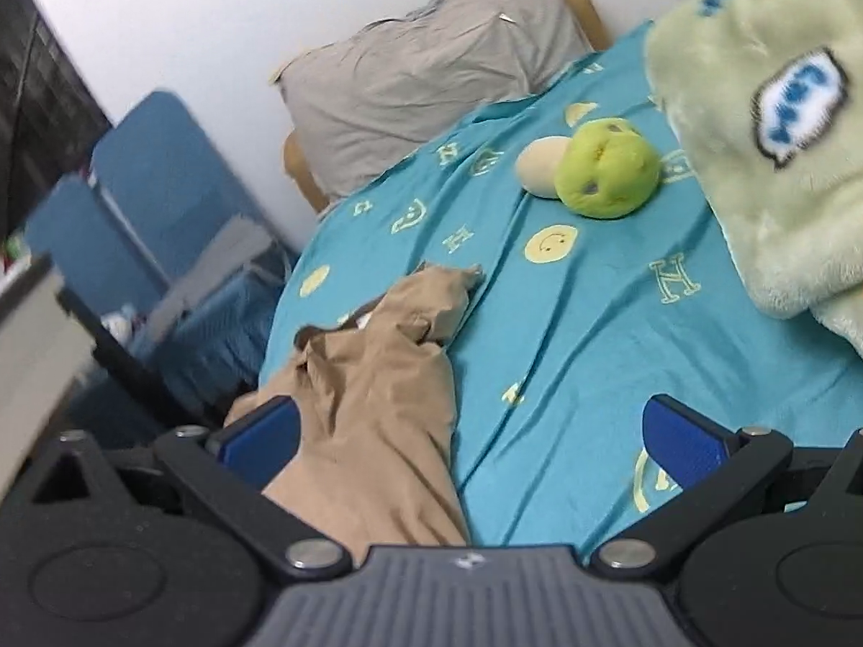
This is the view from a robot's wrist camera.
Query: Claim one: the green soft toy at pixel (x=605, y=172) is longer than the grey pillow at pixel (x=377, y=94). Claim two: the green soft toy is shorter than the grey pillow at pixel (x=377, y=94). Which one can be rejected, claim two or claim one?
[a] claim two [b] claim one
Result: [b]
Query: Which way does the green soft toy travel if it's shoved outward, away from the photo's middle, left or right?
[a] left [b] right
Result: [b]
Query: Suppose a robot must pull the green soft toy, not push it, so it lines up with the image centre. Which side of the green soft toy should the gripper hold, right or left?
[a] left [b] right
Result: [a]
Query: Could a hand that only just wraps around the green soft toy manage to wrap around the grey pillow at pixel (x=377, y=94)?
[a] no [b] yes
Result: [a]
